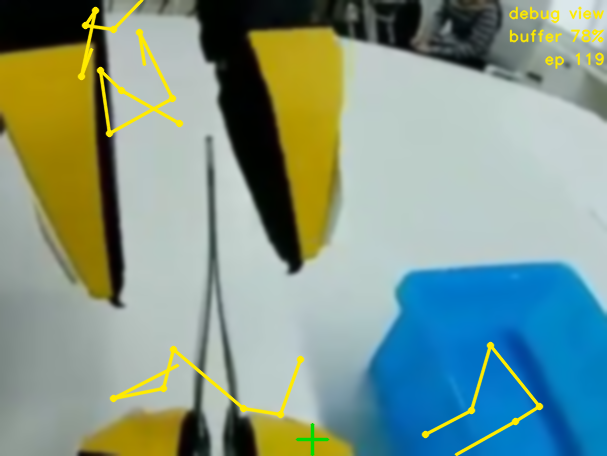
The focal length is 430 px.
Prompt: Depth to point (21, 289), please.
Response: Roughly 165 mm.

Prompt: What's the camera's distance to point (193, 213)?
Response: Roughly 239 mm.

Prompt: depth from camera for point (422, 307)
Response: Roughly 152 mm.

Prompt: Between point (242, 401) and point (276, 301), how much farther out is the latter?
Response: Roughly 45 mm.

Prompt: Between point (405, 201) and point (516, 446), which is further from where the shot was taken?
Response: Point (405, 201).

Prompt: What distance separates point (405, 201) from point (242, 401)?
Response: Roughly 198 mm.

